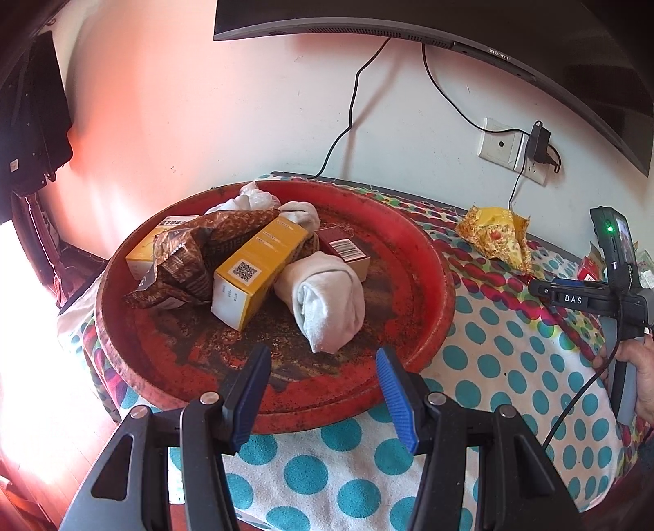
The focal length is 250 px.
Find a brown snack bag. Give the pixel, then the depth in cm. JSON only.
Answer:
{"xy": [196, 253], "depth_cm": 12.9}

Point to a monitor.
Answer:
[490,44]

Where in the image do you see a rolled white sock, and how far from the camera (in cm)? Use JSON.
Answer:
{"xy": [327, 297], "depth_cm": 14.2}

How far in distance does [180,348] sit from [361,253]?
175 mm

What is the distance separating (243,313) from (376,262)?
0.160 m

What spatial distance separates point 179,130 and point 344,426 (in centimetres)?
72.0

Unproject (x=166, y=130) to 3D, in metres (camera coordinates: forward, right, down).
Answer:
(0.497, -0.431, -0.417)

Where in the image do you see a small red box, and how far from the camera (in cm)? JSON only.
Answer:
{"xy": [343, 249], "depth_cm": 23.0}

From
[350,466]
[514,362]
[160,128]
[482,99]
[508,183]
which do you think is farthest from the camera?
[160,128]

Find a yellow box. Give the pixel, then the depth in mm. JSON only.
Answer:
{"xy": [257, 269], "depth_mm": 164}

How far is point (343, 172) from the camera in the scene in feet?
1.593

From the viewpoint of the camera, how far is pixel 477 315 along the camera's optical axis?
21.7cm

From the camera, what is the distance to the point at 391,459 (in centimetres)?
11.9

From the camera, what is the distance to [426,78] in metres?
0.315

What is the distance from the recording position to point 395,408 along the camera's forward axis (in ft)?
0.274

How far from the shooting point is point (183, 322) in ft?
0.602

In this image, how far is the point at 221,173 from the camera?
554 mm

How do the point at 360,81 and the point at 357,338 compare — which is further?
the point at 360,81

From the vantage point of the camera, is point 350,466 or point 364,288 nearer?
point 350,466

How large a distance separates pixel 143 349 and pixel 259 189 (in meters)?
0.263

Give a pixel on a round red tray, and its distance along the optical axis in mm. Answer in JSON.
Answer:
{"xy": [433, 294], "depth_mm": 209}

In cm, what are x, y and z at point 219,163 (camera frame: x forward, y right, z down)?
(53.7, -25.7, -29.3)

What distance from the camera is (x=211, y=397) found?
73 mm
